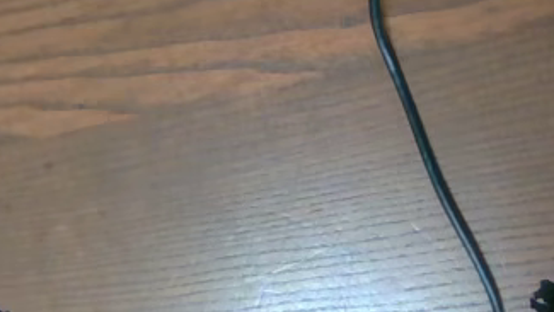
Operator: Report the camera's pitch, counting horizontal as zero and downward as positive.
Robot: 76°
